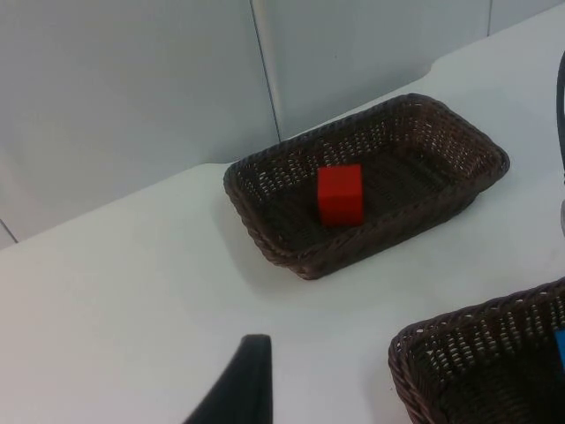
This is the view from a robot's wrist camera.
<question>Say the depth of the red cube seen at <342, 195>. [cm] Leave out the unit.</question>
<answer>59.7</answer>
<question>Between the red cube seen at <342, 195> and the spot at <425, 214>, how far is it, in cm? Leave out the unit.</question>
<answer>9.1</answer>
<question>depth from camera for the spot at <227, 344>
[cm] Leave out the unit.</question>
<answer>56.6</answer>
<question>Distance of the spot at <423, 278> from the lens, in cm? Leave out the unit.</question>
<answer>58.3</answer>
<question>distance from the spot at <227, 344> to the spot at <411, 306>, in cm? Leave out the unit.</question>
<answer>19.6</answer>
